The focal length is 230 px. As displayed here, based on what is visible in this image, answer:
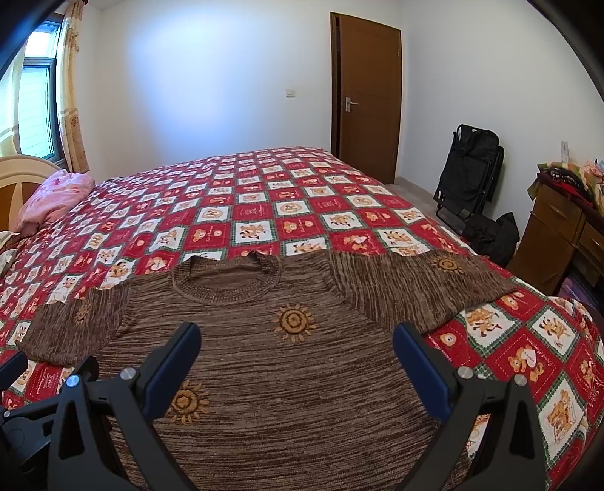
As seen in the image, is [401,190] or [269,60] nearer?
[269,60]

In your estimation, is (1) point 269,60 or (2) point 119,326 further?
(1) point 269,60

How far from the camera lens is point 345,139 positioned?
2187 millimetres

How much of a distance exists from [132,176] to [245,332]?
146.5cm

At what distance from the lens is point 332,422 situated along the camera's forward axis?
0.175 metres

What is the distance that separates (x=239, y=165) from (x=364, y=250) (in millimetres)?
831

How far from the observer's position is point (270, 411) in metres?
0.188

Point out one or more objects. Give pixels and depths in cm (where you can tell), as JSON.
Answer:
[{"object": "wooden dresser", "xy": [559, 234]}, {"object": "brown door", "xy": [366, 94], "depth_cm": 192.6}, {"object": "folded black chair", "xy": [472, 170], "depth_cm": 134.1}]

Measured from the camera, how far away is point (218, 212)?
0.540 metres

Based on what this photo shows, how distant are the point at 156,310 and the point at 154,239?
241 millimetres

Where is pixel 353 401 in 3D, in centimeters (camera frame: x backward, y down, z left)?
(-19.0, 14.0, -5.7)

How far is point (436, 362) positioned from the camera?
7.1 centimetres

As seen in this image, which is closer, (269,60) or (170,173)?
(170,173)

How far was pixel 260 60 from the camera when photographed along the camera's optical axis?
1.588 m

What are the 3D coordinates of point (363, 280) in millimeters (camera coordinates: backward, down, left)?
(-329, 32, -100)

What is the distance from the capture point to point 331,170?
2.719 ft

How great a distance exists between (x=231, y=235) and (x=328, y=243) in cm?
19.6

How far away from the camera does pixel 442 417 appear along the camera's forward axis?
52mm
